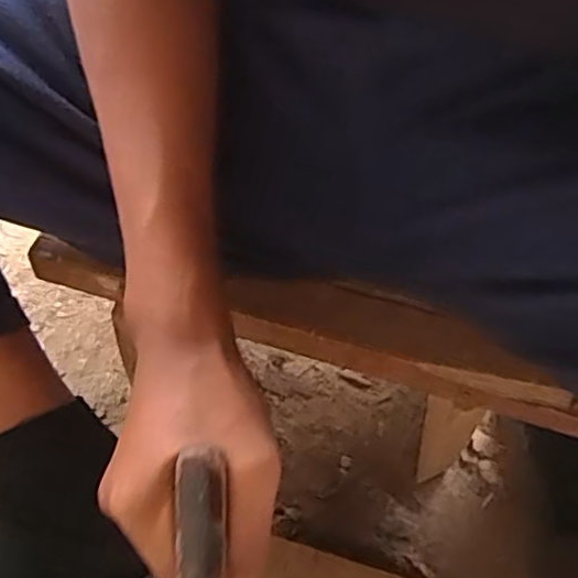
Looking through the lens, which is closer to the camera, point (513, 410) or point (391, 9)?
point (391, 9)

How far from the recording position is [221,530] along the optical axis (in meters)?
0.27

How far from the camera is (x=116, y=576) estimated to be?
0.39 metres

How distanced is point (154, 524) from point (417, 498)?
27.9 cm

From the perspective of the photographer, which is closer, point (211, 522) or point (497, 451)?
point (211, 522)

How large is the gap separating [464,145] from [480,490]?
29.8 cm

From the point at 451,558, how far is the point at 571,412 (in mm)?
143

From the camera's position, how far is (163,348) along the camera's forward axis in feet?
0.95

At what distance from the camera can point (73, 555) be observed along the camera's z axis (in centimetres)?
38.9

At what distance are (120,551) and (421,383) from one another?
8.08 inches

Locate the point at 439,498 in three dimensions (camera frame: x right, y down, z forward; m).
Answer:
(0.103, 0.148, 0.502)

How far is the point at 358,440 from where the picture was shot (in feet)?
1.72

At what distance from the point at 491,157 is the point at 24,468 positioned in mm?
310

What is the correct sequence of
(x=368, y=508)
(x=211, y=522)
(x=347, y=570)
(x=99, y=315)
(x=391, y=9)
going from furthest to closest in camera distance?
(x=99, y=315) → (x=368, y=508) → (x=347, y=570) → (x=391, y=9) → (x=211, y=522)

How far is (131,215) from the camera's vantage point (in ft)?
0.99

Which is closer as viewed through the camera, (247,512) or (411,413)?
(247,512)

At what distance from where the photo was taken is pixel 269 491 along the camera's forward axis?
0.28 m

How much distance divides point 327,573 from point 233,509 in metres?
0.17

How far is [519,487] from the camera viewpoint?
1.629 feet

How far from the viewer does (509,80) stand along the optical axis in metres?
0.28

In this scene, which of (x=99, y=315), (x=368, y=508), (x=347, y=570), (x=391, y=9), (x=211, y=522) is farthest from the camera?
(x=99, y=315)

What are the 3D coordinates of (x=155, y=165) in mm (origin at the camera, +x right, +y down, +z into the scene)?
(-57, -52, 294)

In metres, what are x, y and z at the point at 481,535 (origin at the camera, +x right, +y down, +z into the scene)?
(0.127, 0.167, 0.485)
